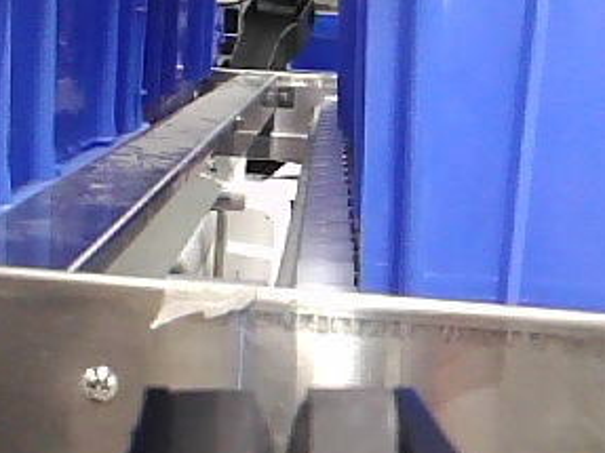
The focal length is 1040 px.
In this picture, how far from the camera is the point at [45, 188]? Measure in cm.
40.8
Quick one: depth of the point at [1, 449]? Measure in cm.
25.7
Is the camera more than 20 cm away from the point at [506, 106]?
Yes
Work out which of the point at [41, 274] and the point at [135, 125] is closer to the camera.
point at [41, 274]
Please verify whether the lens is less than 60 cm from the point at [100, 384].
Yes
